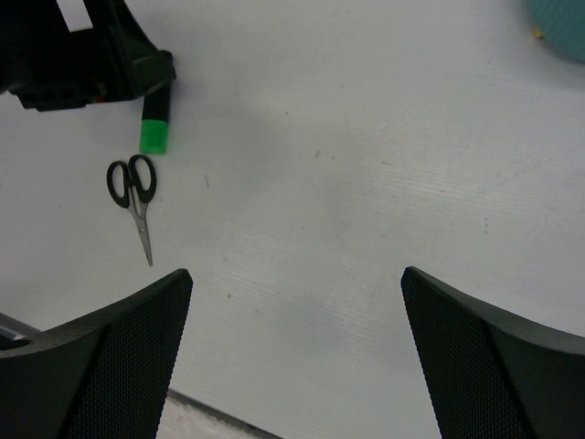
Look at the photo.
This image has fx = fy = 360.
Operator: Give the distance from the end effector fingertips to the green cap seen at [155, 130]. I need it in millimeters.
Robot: About 275 mm.
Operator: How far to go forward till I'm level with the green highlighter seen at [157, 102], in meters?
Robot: 0.240 m ahead.
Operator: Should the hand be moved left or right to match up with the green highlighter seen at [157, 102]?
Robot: It's left for the green highlighter seen at [157, 102].
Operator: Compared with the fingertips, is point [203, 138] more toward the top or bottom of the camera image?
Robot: Point [203, 138] is nearer the top of the camera image than the fingertips.
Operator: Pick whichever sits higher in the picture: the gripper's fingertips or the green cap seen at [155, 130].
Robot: The green cap seen at [155, 130] is higher in the picture.
